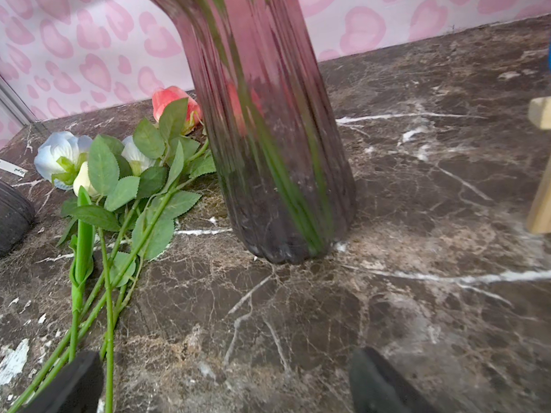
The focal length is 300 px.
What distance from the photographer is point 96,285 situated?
28.2 cm

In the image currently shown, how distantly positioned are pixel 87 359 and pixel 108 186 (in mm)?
269

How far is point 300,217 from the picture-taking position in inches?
8.34

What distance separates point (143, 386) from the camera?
21.6 centimetres

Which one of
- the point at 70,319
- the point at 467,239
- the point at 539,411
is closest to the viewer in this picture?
the point at 539,411

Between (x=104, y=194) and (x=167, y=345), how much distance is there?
177 millimetres

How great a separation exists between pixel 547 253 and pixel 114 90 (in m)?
0.665

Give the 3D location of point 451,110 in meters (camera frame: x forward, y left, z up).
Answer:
(0.321, -0.163, 0.086)

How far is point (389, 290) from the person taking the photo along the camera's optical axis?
227 millimetres

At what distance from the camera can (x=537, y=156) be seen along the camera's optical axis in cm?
26.9

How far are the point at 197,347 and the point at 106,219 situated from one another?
0.523ft

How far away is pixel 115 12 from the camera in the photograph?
465 mm

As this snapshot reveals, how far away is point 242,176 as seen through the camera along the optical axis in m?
0.202

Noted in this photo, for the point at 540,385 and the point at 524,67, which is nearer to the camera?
the point at 540,385

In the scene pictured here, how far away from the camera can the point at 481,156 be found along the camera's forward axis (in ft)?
0.919

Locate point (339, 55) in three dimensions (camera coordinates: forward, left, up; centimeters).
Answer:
(47.6, -9.2, 21.4)

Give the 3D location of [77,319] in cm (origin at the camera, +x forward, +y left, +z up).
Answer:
(25.9, 18.7, -10.1)

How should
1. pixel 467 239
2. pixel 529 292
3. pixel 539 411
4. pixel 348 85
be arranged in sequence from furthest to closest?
1. pixel 348 85
2. pixel 467 239
3. pixel 529 292
4. pixel 539 411

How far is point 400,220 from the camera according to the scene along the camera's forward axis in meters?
0.259

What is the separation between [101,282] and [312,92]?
26.3 cm

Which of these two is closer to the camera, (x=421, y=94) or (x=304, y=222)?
(x=304, y=222)

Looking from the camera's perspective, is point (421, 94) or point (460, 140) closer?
point (460, 140)

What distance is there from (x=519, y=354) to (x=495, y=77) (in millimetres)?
253
